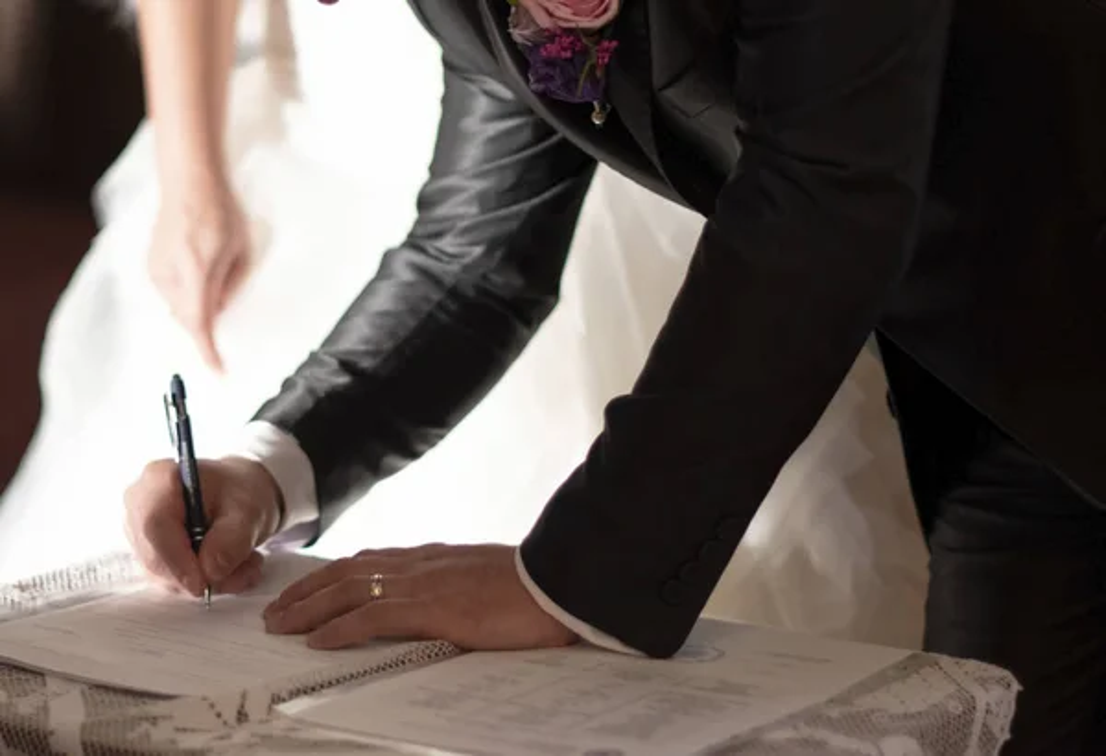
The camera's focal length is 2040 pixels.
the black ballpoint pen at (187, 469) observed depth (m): 1.20
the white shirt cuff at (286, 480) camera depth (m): 1.28
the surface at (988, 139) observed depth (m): 1.11
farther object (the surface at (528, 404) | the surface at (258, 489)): surface at (528, 404)
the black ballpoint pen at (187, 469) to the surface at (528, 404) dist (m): 0.39
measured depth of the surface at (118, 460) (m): 1.43
